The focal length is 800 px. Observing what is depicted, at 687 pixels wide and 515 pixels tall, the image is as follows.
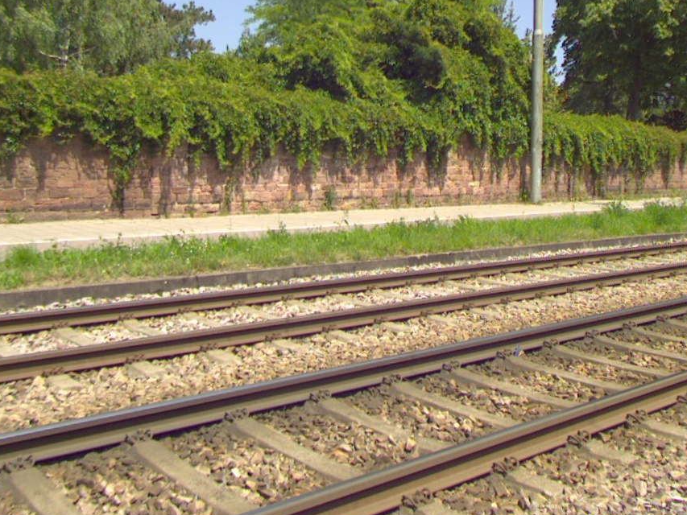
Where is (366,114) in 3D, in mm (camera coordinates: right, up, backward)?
(543, 3221, -18535)

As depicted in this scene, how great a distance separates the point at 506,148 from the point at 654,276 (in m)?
12.1

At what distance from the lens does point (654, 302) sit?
8268mm

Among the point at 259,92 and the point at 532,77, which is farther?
the point at 532,77

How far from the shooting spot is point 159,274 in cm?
896

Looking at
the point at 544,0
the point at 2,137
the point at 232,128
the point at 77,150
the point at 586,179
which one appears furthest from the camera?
the point at 586,179

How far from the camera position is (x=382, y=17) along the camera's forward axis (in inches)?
830

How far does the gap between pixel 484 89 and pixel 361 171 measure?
4719mm

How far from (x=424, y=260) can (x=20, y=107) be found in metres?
7.20

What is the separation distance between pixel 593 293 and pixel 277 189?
9000mm

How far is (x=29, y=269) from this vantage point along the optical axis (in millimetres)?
8408

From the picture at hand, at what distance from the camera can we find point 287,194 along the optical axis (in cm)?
1743

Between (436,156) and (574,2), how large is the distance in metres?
28.2

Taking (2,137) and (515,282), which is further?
(2,137)

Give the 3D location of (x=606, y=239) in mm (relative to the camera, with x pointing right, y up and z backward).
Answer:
(4748, 331, -14602)

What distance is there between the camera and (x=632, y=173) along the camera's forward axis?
28035 mm

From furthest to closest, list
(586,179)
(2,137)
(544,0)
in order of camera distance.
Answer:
1. (586,179)
2. (544,0)
3. (2,137)

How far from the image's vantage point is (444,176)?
69.5ft

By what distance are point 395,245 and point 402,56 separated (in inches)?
418

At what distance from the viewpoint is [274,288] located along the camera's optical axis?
8867 mm

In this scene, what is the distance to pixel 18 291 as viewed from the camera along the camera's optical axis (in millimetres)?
7839

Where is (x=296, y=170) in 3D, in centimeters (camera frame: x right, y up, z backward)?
(-104, 186, -1758)
